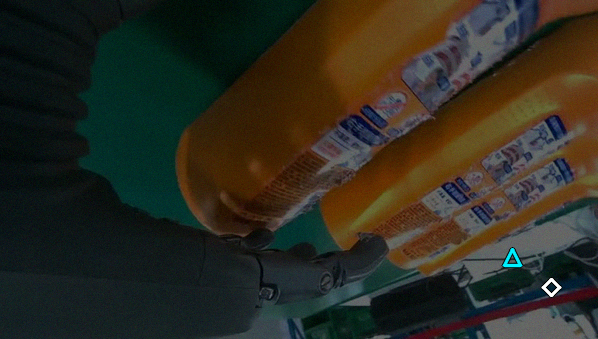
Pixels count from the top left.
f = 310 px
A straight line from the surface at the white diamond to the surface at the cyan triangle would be 2074 mm long.
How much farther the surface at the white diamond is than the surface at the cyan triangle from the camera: 1462 mm.
